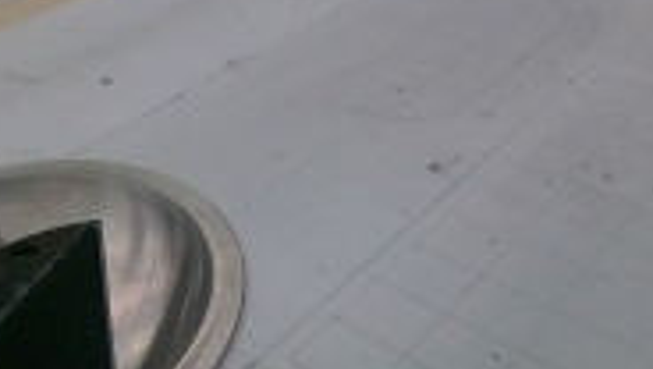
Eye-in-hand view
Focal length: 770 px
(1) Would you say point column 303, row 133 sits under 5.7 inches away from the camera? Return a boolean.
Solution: false
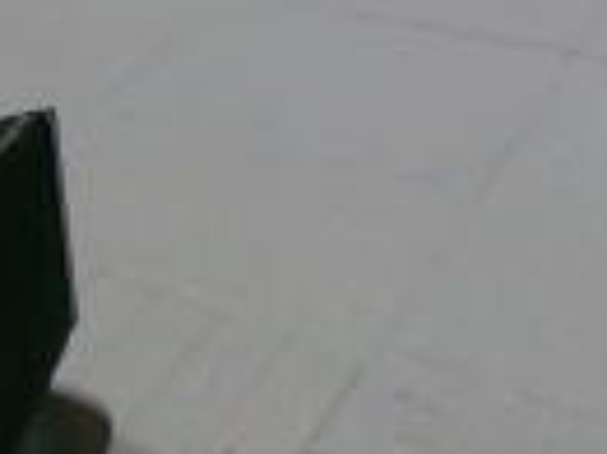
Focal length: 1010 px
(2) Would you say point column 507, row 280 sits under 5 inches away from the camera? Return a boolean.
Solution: false
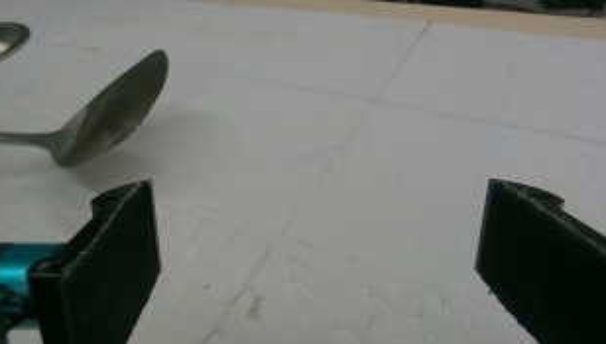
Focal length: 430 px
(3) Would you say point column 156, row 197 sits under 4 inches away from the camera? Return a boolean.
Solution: false
